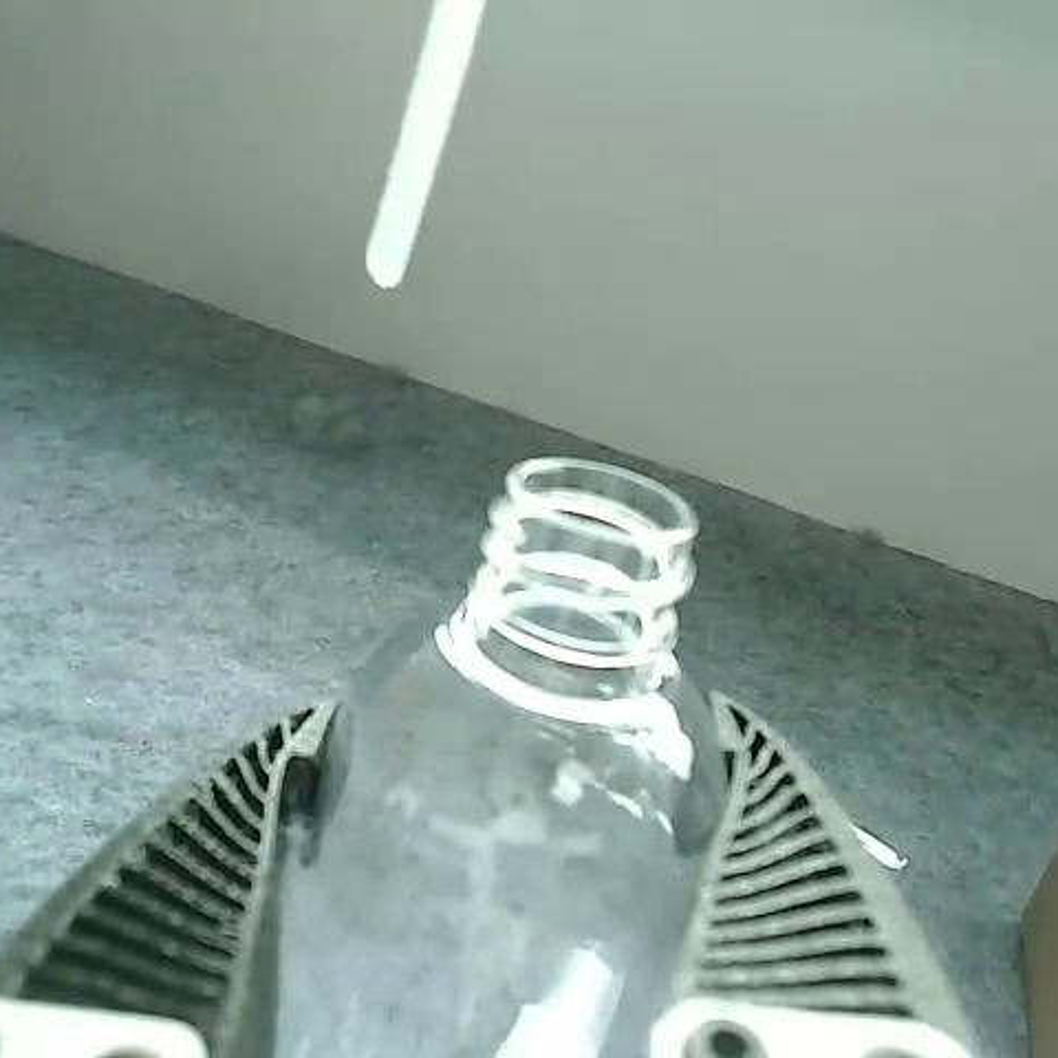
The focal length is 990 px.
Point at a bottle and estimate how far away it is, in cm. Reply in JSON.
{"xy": [488, 893], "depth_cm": 9.7}
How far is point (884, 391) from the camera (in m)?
0.425
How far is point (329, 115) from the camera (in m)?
0.488
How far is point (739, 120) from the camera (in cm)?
40.5
